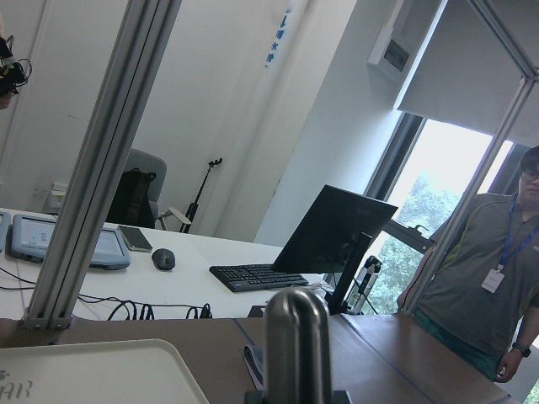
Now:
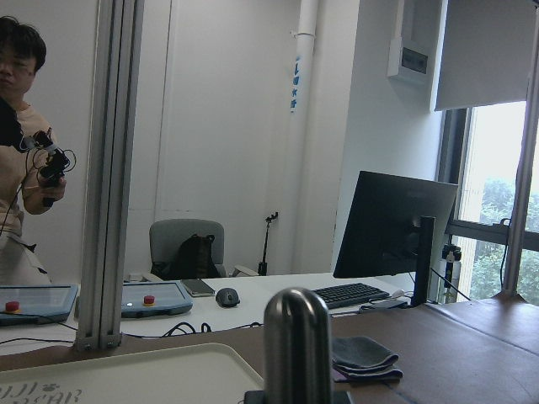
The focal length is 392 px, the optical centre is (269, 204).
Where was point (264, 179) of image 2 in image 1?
[217, 122]
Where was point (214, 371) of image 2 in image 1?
[158, 373]
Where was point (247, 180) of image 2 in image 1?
[200, 118]
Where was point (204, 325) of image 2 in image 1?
[145, 305]
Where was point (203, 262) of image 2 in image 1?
[139, 197]
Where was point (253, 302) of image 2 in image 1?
[187, 268]
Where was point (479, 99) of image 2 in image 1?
[438, 114]
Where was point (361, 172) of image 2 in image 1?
[325, 186]
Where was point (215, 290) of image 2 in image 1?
[152, 247]
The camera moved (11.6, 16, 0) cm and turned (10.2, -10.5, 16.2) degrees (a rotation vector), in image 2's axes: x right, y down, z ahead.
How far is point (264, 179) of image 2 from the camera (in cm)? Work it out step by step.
Match in image 1: (217, 122)
Lens distortion: small
With the camera's turn undone = (217, 122) rotated by (-10.2, 10.5, -16.2) degrees = (278, 200)
Shift in y = 200 − 179 = 21 px
Pixels from centre = 200 − 204 = -4 px
Depth = (focal length × move down − pixels from centre × move ahead) ÷ shift = (392 × 16 − (-4) × 0) ÷ 21 = (6272 − 0) ÷ 21 = 6272 ÷ 21 = 298.7 cm
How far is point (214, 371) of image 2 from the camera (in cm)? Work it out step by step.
Match in image 1: (158, 373)
Lens distortion: small
With the camera's turn undone = (158, 373) rotated by (-10.2, 10.5, -16.2) degrees = (290, 474)
Shift in y = 474 − 371 = 103 px
Pixels from centre = 474 − 204 = 270 px
Depth = (focal length × move down − pixels from centre × move ahead) ÷ shift = (392 × 16 − 270 × 0) ÷ 103 = (6272 − 0) ÷ 103 = 6272 ÷ 103 = 60.9 cm
